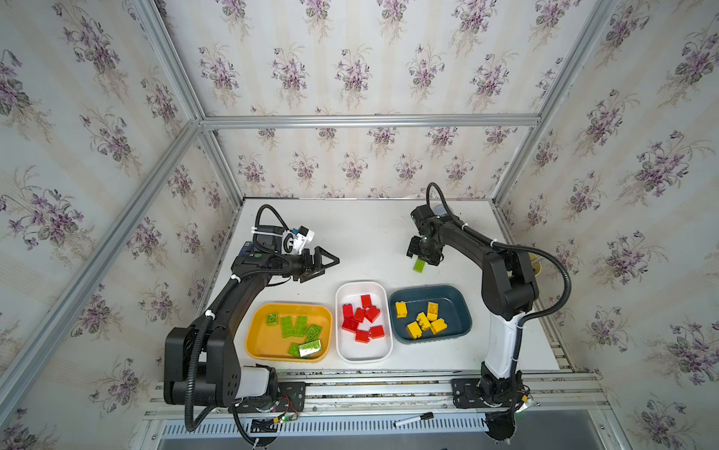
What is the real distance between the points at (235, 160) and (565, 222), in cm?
126.1
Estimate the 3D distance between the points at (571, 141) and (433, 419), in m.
0.938
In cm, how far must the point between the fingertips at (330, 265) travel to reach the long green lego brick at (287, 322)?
24.6
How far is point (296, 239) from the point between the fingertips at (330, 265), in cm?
12.6
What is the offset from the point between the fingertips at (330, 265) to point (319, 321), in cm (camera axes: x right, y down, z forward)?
-4.5, 19.0, 7.6
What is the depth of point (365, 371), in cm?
80.9
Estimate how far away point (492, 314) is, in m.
0.569
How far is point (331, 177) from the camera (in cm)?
121.2
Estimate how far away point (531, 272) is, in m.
0.551
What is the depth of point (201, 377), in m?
0.417
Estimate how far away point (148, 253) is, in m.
0.753
